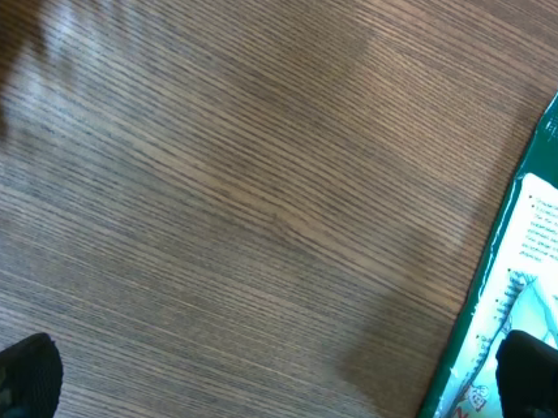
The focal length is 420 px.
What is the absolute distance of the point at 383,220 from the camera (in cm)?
19.7

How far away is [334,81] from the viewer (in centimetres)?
19.0

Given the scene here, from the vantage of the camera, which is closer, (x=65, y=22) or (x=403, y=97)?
(x=65, y=22)

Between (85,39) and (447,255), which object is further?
(447,255)

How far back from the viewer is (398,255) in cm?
19.9

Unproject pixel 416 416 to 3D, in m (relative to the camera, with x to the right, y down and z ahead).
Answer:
(0.067, 0.101, 0.205)

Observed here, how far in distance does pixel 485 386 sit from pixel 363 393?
56mm

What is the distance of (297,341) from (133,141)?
0.115 m

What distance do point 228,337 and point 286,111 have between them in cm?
10.4

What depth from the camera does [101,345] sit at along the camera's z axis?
0.183m

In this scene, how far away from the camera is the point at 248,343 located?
0.191 meters

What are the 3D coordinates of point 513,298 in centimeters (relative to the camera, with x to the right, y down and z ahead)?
(10.9, 4.2, 19.6)

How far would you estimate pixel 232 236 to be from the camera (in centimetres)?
18.8

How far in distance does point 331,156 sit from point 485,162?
0.252 feet

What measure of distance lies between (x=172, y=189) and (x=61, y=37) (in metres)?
0.077

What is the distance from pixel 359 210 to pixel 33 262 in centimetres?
14.3

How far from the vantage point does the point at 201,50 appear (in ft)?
0.596

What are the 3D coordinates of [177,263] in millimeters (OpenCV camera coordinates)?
(-44, 24, 185)

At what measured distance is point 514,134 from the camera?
8.05 inches

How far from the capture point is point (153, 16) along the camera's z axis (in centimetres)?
17.8
